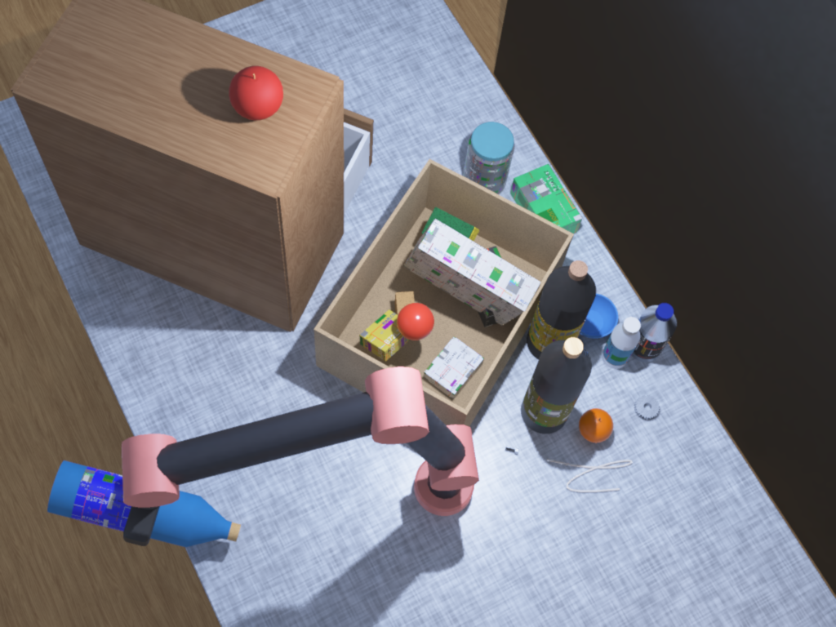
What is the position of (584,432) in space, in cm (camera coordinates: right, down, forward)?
(29.7, 21.2, 213.7)

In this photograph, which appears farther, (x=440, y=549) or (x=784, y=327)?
(x=784, y=327)

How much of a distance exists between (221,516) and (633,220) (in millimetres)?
1353

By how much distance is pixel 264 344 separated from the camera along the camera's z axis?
221.3 cm

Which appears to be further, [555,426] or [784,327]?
[784,327]

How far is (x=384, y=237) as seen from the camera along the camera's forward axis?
2153mm

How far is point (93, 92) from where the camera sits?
5.986 ft

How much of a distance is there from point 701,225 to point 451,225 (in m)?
0.683

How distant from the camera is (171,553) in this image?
8.928 ft

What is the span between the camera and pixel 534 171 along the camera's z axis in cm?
232.7

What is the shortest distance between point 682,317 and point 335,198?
110.7 centimetres

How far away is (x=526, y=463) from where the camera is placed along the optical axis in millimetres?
2147

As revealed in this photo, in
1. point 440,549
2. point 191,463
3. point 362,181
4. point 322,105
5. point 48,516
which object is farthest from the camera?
point 48,516

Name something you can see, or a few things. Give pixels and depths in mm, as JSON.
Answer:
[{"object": "bottle", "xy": [562, 307], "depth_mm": 2014}]

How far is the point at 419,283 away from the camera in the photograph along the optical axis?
2.278 meters

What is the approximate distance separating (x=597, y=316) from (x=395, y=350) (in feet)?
1.330

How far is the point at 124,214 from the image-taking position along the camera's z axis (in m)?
2.056

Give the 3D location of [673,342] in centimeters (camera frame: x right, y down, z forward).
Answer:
(63.8, 7.2, 298.7)
